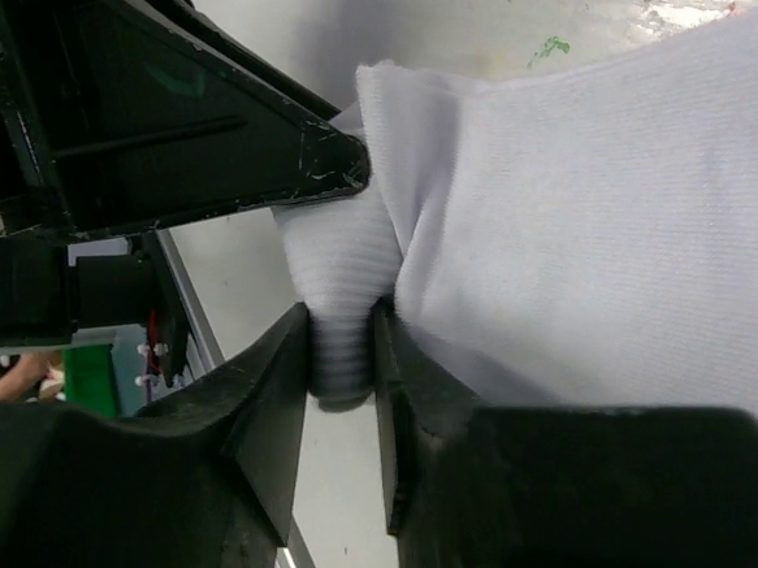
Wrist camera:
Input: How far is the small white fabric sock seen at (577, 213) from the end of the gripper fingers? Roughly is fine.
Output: Close to 7 cm.
